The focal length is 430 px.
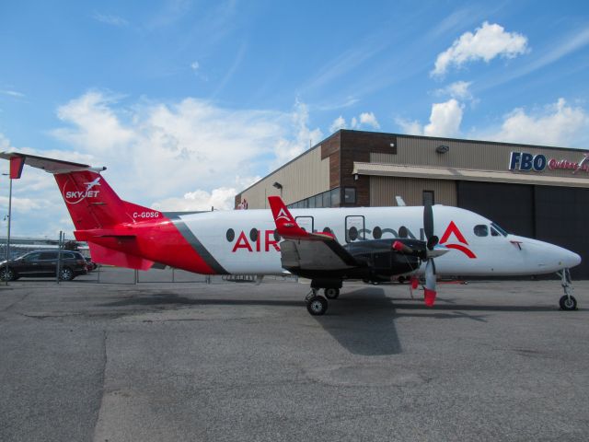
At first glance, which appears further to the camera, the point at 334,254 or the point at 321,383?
the point at 334,254

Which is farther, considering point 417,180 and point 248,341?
point 417,180

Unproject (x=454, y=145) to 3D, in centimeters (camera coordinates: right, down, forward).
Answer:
(1099, -516, 2973)

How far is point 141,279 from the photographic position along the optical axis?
26.5 meters

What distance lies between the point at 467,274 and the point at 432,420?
935 centimetres

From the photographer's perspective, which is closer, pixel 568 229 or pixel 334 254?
pixel 334 254

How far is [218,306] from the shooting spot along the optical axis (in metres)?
13.4

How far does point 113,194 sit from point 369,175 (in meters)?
16.6

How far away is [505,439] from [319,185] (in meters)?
26.5

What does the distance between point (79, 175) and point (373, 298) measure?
11.0 meters

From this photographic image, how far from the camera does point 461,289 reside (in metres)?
19.8

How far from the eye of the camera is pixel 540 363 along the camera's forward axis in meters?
6.61

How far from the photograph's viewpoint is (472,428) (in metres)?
4.21

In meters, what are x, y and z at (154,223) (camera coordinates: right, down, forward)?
(-4.72, 0.08, 14.52)

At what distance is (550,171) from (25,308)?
3309 cm

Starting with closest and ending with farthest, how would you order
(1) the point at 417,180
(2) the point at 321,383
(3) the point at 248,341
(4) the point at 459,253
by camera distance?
(2) the point at 321,383 → (3) the point at 248,341 → (4) the point at 459,253 → (1) the point at 417,180

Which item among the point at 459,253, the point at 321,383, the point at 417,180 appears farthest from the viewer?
the point at 417,180

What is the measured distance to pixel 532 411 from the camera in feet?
15.2

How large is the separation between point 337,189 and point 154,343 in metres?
20.6

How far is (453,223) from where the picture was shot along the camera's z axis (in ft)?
43.3

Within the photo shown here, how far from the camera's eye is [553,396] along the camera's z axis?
5.13m

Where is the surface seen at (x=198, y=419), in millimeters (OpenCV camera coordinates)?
(-995, 2052, 4469)

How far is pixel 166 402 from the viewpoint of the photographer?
196 inches
